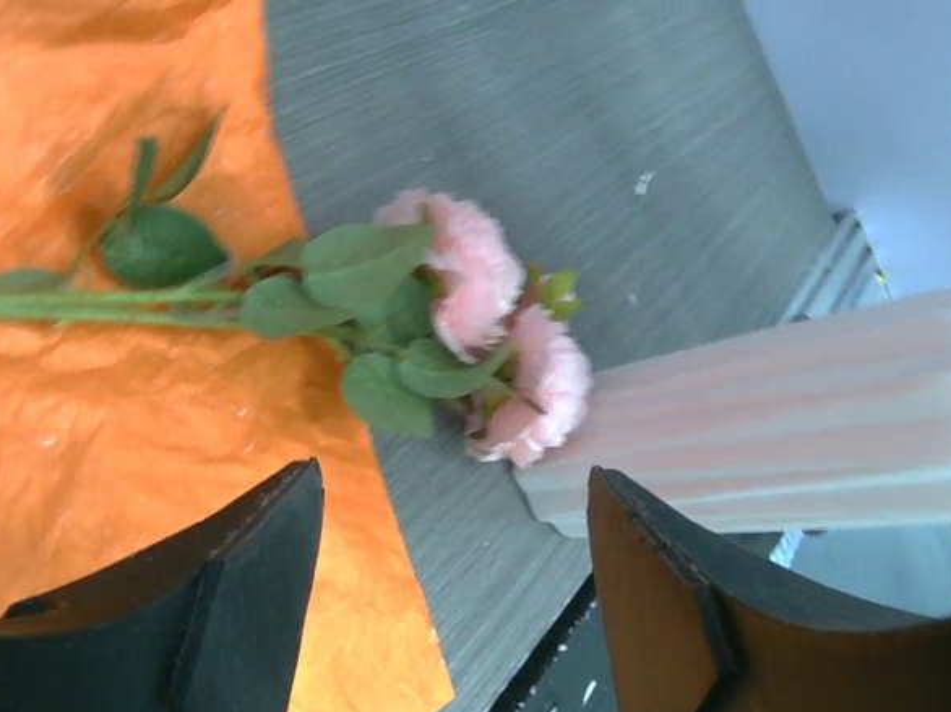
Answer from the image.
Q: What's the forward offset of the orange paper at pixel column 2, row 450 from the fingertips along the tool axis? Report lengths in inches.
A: 1.7 in
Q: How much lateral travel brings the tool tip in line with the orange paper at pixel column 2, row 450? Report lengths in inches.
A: 5.5 in to the left
